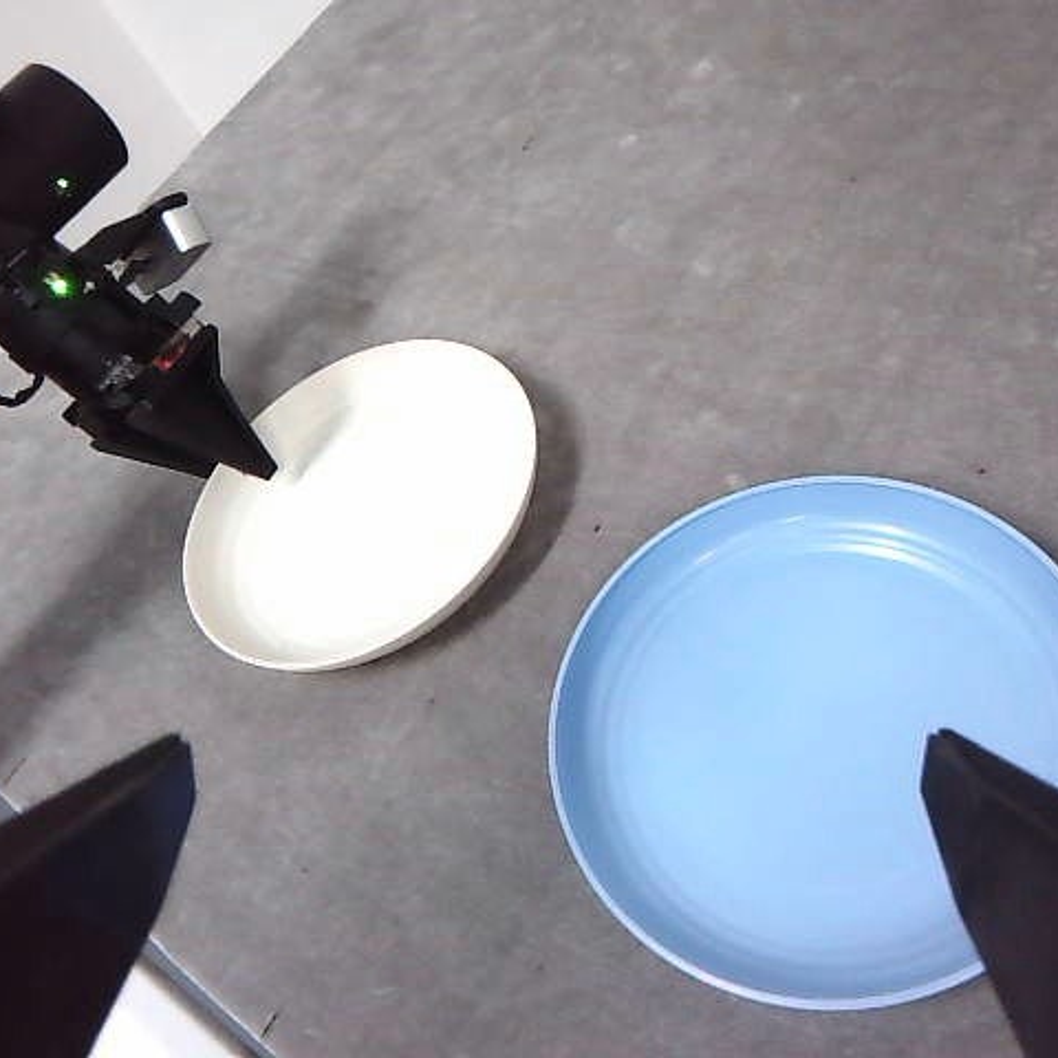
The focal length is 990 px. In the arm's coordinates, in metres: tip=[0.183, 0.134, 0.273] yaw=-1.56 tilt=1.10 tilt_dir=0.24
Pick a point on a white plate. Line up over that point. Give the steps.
White plate: pixel (327, 563)
Spot straight below the gripper: below the picture
Error right in the picture ≈ -0.226 m
Error up in the picture ≈ 0.251 m
Picture right, in the arm's axes = (cos(yaw), sin(yaw)) = (cos(-1.56), sin(-1.56)) = (0.011, -1.000)
Picture up, in the arm's axes = (-sin(yaw), cos(yaw)) = (1.000, 0.011)
Move = error right * picture right + error up * picture up = -0.226 * (0.011, -1.000) + 0.251 * (1.000, 0.011) = (0.249, 0.229) m
New position = tip + move = (0.183, 0.134) + (0.249, 0.229) = (0.432, 0.363) m
Length of the move = sqrt(0.249^2 + 0.229^2) = 0.338 m
Lined up before moving (within 0.02 m)? 0.338 >= 0.02, so no
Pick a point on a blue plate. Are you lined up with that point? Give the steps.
Blue plate: pixel (763, 673)
Spot straight below the gripper: below the picture
Error right in the picture ≈ -0.015 m
Error up in the picture ≈ 0.145 m
Picture right, in the arm's axes = (cos(yaw), sin(yaw)) = (cos(-1.56), sin(-1.56)) = (0.011, -1.000)
Picture up, in the arm's axes = (-sin(yaw), cos(yaw)) = (1.000, 0.011)
Move = error right * picture right + error up * picture up = -0.015 * (0.011, -1.000) + 0.145 * (1.000, 0.011) = (0.145, 0.017) m
New position = tip + move = (0.183, 0.134) + (0.145, 0.017) = (0.328, 0.151) m
Length of the move = sqrt(0.145^2 + 0.017^2) = 0.146 m
Lined up (within 0.02 m)? 0.146 >= 0.02, so no
